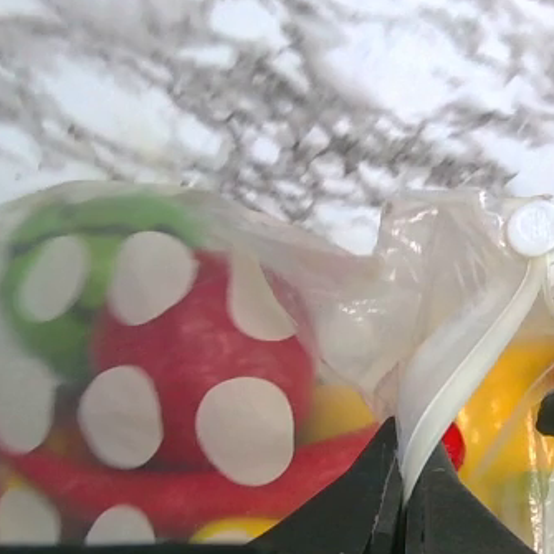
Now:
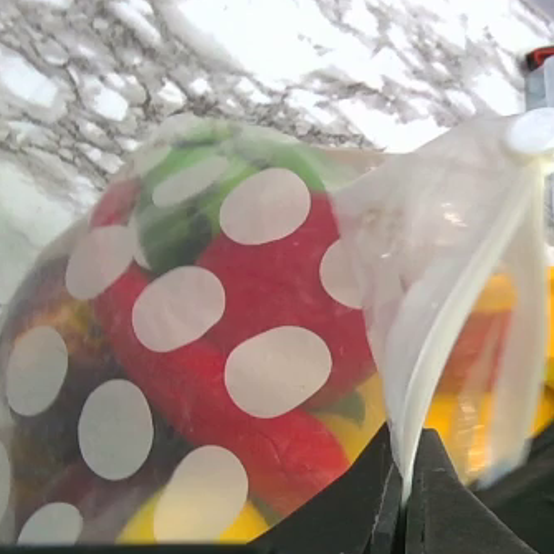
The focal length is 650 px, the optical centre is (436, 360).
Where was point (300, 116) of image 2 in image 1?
[433, 149]
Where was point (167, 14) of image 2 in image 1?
[316, 63]
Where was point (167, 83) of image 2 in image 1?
[314, 127]
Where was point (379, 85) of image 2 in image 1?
[511, 112]
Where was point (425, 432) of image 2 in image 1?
moved
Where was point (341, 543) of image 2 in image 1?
on the gripper
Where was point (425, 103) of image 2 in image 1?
out of view
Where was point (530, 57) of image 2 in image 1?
out of view
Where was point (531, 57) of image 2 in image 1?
out of view
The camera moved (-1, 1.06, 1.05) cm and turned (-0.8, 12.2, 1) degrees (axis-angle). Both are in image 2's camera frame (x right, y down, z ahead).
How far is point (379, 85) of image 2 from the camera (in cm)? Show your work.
In image 1: (511, 112)
Lens distortion: small
With the camera's turn undone = (511, 112) rotated by (0.8, -12.2, -1) degrees = (368, 102)
Disparity in y = 102 - 85 = 17 px
Pixels from centre = 102 - 360 = -258 px
Depth = (focal length × move down - pixels from centre × move ahead) / disparity = (650 × 1.06 - (-258) × 1.05) / 17 = (689 - (-270.9)) / 17 = 959.9 / 17 = 56.5 cm
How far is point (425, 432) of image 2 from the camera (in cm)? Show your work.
In image 1: it moved, so can't triangulate
Estimated depth ≈ 13.3 cm
